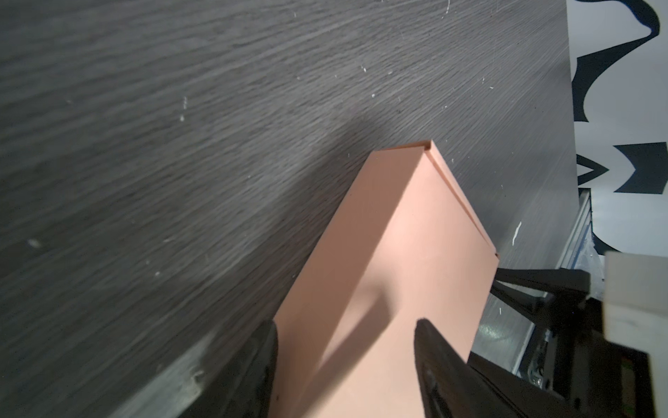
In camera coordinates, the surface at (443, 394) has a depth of 71 mm.
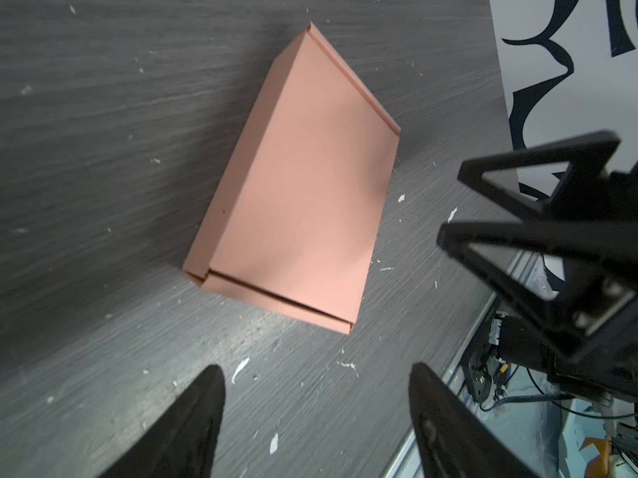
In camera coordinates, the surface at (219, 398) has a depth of 95 mm.
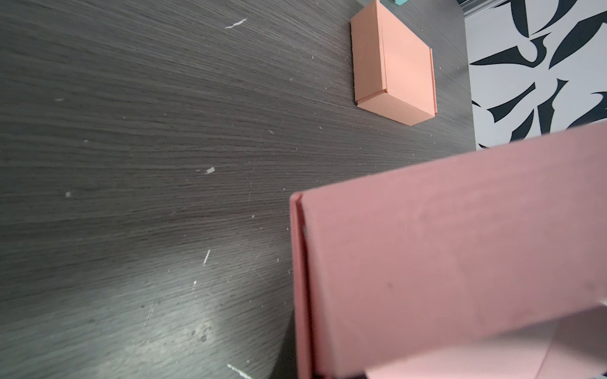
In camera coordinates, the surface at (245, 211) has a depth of 190 mm.
